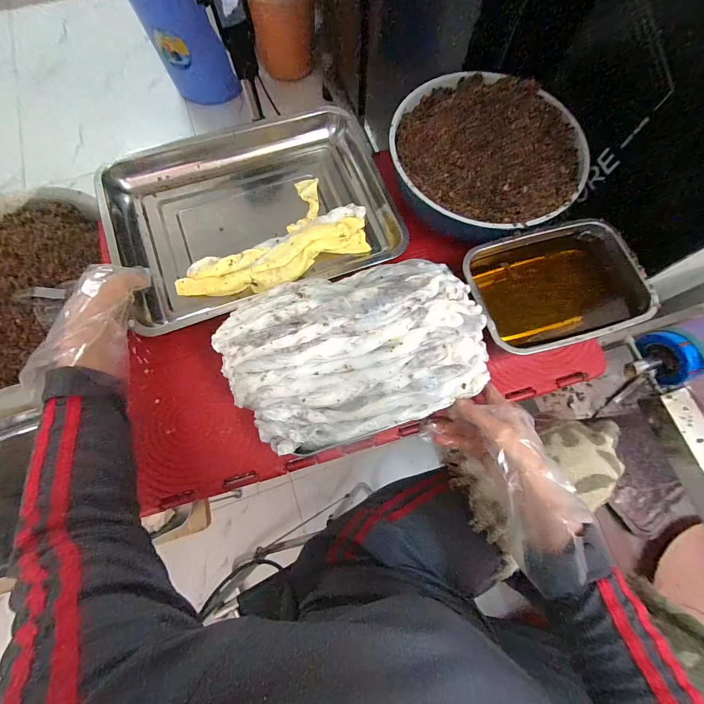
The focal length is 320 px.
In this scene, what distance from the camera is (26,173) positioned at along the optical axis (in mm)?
1084

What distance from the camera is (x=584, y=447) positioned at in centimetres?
40.5

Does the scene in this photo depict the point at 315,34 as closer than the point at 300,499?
No

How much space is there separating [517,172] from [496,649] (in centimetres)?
50.8

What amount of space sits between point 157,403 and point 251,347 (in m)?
0.20

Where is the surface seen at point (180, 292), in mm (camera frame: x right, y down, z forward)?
(-233, -80, 435)

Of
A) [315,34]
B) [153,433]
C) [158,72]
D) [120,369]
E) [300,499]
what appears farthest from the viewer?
[158,72]

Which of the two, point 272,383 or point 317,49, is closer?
point 272,383

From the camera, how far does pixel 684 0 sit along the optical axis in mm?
311

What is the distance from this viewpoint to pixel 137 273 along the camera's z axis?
1.343 ft

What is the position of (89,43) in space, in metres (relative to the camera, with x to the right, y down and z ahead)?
(-0.975, -1.148, 1.190)

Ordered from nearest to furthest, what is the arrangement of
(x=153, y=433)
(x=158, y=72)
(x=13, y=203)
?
1. (x=153, y=433)
2. (x=13, y=203)
3. (x=158, y=72)

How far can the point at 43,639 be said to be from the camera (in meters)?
0.17

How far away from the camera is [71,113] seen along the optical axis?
1.14 metres

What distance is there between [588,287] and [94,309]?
0.60 meters

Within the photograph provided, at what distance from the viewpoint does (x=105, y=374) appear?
13.14 inches

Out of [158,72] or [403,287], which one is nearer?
[403,287]

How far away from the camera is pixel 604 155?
0.43 meters

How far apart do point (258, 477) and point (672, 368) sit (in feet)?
1.88

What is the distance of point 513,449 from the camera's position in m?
0.31

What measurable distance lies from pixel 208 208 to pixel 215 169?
2.77 inches

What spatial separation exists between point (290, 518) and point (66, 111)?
5.147ft

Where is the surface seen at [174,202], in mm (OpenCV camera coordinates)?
(-264, -223, 478)
